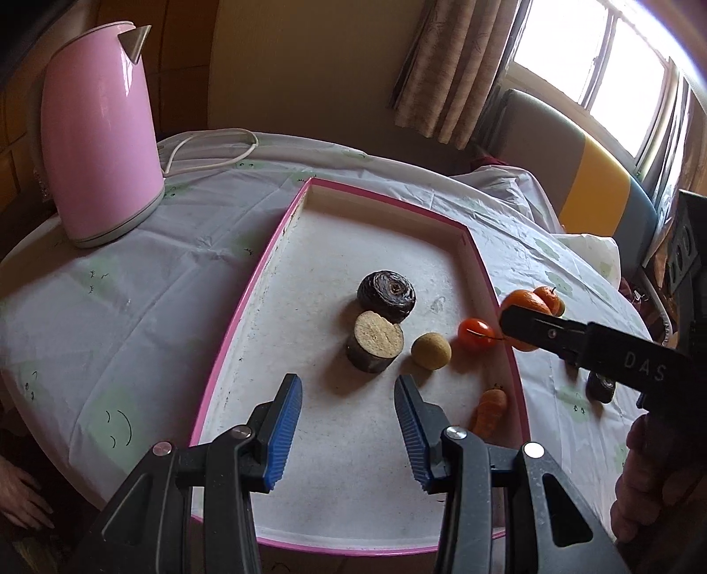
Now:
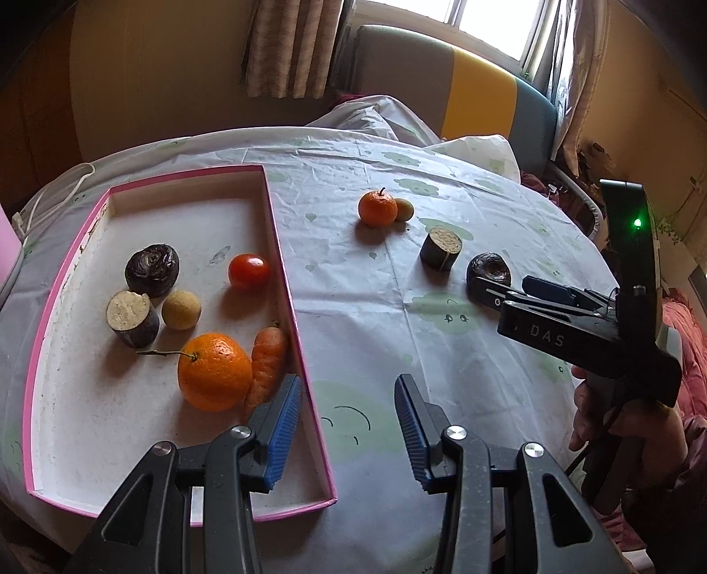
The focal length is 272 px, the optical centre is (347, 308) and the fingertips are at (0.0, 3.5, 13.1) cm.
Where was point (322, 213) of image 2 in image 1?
[503, 291]
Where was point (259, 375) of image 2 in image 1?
[487, 426]
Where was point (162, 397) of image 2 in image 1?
[395, 429]
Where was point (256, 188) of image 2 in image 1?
[456, 245]
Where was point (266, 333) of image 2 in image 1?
[499, 395]
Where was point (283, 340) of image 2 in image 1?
[506, 402]
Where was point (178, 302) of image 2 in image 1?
[436, 346]
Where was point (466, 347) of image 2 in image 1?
[581, 433]
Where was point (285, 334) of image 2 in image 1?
[507, 398]
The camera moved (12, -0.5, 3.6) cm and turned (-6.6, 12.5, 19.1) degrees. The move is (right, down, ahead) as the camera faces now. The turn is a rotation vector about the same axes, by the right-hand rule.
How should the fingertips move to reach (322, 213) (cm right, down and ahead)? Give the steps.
In image 1: (503, 291)
Lens distortion: too large to triangulate
Estimated depth: about 26.0 cm
Right of the camera: about -2.5 cm
Down from the camera: about -9.5 cm
Offset = (right, down, depth) - fingertips = (-2.5, -9.5, 26.0) - (0.0, 3.5, 13.1) = (-2.5, -13.0, 12.9) cm
Would closing now pinch that exact spot? no
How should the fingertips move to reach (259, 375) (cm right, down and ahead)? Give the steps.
In image 1: (487, 426)
Lens distortion: too large to triangulate
Estimated depth: about 13.3 cm
Right of the camera: about -4.6 cm
Down from the camera: about 3.5 cm
Offset = (right, down, depth) - fingertips = (-4.6, 3.5, 13.3) - (0.0, 3.5, 13.1) = (-4.6, 0.0, 0.2) cm
Would closing now pinch that exact spot? maybe
